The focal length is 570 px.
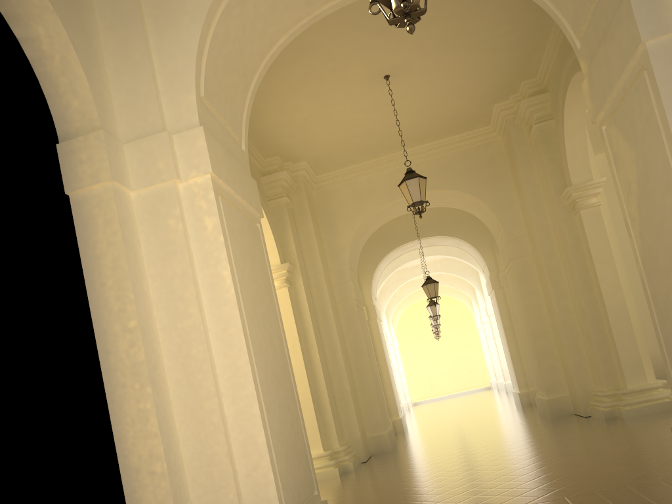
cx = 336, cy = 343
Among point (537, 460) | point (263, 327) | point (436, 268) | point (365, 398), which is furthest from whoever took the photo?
point (436, 268)

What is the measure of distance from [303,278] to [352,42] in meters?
4.64

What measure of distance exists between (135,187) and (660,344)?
505 cm

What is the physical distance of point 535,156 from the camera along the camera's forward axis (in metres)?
11.6

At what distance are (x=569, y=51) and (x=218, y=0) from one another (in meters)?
6.27

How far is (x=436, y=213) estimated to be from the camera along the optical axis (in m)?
17.6

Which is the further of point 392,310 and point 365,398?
point 392,310

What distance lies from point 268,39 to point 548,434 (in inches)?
305

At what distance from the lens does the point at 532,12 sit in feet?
29.2

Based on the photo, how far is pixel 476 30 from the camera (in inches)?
357

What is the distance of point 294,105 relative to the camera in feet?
33.0

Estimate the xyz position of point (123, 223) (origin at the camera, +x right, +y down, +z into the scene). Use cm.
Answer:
(-175, -99, 474)

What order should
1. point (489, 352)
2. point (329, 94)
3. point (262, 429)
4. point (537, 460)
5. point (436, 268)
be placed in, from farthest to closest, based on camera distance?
1. point (489, 352)
2. point (436, 268)
3. point (329, 94)
4. point (537, 460)
5. point (262, 429)

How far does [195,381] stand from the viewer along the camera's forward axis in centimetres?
479

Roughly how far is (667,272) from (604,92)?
1766 mm

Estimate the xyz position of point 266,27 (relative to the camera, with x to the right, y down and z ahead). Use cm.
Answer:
(-71, -327, 593)

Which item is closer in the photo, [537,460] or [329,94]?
[537,460]

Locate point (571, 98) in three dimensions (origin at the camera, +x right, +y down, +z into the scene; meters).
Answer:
(3.98, -4.14, 9.71)

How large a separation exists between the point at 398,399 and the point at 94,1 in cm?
1471

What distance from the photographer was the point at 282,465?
5042mm

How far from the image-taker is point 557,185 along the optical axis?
35.9 feet

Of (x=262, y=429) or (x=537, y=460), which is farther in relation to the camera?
(x=537, y=460)

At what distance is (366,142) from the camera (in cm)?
1221
